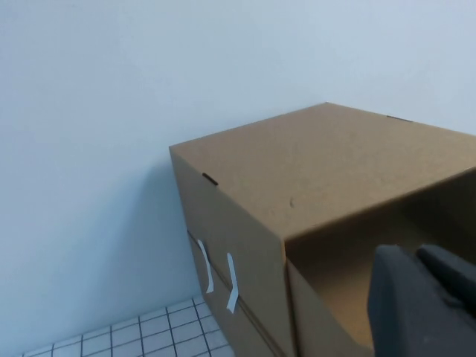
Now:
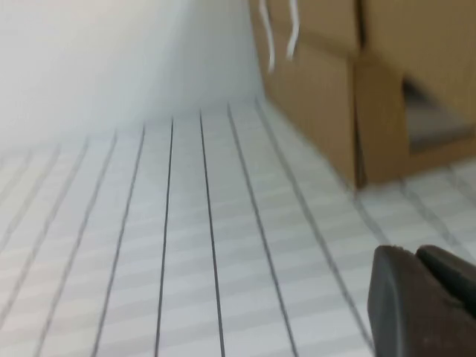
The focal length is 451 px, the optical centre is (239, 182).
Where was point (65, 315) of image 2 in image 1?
out of view
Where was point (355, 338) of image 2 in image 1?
out of view
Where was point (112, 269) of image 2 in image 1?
out of view
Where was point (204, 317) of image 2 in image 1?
out of view
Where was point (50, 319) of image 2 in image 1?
out of view
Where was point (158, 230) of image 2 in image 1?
out of view
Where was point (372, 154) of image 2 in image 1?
out of view
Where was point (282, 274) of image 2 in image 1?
out of view
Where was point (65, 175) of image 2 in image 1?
out of view
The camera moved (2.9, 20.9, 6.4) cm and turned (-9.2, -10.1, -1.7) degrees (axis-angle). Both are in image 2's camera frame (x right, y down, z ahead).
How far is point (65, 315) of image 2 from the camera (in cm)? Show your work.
Same point in image 1: out of view, so can't triangulate
Depth by eye ≈ 38.2 cm
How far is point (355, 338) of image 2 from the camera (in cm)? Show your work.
Same point in image 1: out of view, so can't triangulate
Depth by eye ≈ 29.4 cm
